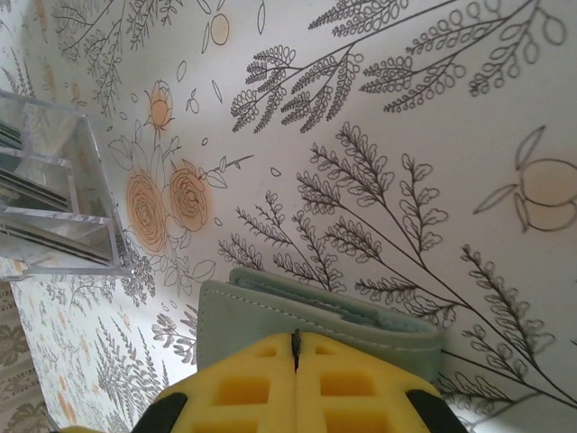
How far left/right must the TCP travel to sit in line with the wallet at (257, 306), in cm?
left by 1.1 centimeters
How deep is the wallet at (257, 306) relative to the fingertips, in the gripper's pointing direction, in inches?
0.5 inches
